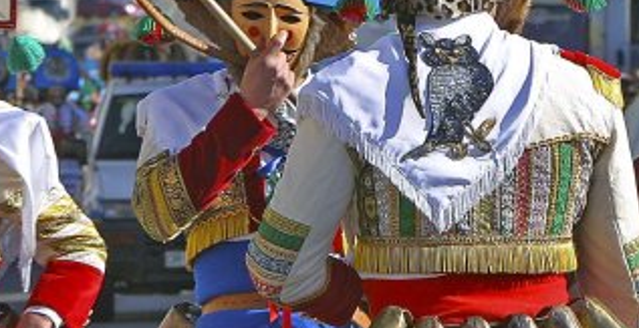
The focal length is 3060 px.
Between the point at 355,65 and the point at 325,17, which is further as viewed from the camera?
the point at 325,17

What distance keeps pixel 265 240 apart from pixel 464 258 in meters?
0.46

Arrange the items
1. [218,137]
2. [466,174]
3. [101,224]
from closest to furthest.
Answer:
[466,174], [218,137], [101,224]

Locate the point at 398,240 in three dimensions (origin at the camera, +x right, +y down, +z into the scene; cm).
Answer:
(17, 16, 646)

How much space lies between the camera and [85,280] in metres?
7.84

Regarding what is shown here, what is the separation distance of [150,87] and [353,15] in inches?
620

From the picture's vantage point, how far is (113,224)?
914 inches

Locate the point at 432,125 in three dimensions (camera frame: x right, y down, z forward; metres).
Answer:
(0.24, -0.08, 6.45)

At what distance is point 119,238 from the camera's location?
75.5 feet

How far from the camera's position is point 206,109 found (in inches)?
335

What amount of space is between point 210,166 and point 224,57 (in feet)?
1.66

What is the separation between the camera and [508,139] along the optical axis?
6434mm

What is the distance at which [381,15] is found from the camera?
6935mm

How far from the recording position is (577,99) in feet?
21.4

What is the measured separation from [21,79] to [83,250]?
2217 centimetres

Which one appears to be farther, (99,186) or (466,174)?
(99,186)

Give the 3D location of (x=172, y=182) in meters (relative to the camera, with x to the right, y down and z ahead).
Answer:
(-0.39, 0.05, 8.15)

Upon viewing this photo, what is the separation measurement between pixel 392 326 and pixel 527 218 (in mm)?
382

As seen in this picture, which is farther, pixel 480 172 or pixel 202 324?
pixel 202 324

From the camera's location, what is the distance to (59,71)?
30.2 m

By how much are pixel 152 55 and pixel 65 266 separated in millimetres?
22913

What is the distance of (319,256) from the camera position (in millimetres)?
6584

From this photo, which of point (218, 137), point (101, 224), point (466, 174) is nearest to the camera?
point (466, 174)
